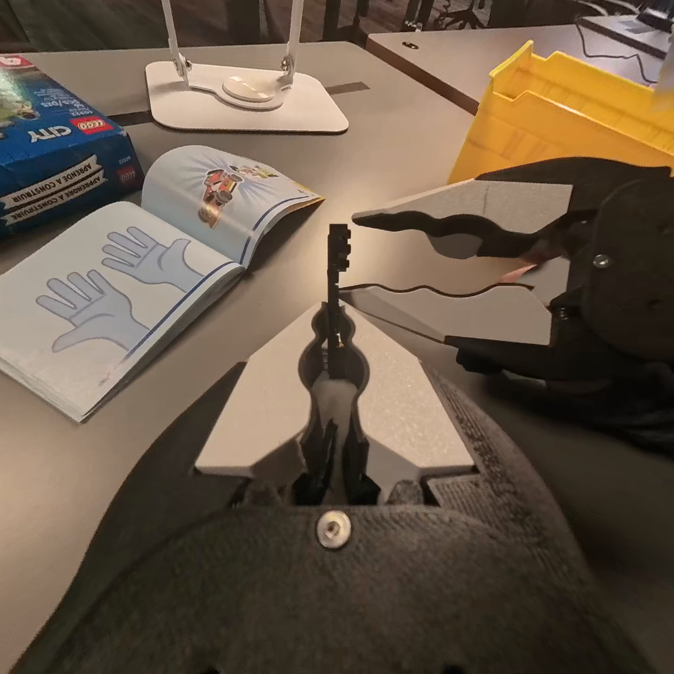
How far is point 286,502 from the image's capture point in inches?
5.67

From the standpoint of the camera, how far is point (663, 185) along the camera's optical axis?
11.1cm

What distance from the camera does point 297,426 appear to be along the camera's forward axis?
7.3 cm

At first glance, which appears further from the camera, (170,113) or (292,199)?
(170,113)

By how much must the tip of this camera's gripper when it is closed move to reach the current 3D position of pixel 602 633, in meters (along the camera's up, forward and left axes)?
(-0.059, -0.110, -0.039)

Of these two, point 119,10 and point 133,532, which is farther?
point 119,10

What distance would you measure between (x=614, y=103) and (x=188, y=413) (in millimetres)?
562

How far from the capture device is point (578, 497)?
6.93 inches

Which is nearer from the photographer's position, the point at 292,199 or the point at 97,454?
the point at 97,454

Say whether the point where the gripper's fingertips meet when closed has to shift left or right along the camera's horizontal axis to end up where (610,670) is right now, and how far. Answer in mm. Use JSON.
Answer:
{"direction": "right", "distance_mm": 36}

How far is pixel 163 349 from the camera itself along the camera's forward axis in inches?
6.97

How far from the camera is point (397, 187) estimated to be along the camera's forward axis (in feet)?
1.045

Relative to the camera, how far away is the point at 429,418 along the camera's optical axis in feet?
0.250

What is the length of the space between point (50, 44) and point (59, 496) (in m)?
2.853

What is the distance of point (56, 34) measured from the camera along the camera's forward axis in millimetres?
1750

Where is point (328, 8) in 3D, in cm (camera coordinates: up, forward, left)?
(207.6, 179.0, 5.2)

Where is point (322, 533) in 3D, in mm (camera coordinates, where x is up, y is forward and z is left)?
(-35, 50, 3)

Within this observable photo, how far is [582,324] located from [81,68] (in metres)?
0.542

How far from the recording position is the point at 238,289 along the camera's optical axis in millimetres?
210

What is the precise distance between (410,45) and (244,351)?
2.429ft

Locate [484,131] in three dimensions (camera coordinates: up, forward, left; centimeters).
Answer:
(20.3, 27.9, -14.5)

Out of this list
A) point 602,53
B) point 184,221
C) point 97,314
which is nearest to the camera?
point 97,314

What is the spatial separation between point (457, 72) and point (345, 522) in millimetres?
754

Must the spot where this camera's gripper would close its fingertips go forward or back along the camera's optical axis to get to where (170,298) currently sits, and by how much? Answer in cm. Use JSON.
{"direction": "forward", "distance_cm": 2.8}

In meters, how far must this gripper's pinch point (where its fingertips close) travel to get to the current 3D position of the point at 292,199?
0.140

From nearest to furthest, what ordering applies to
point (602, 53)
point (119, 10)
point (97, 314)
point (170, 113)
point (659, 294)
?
1. point (659, 294)
2. point (97, 314)
3. point (170, 113)
4. point (602, 53)
5. point (119, 10)

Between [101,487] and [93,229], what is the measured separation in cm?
16.4
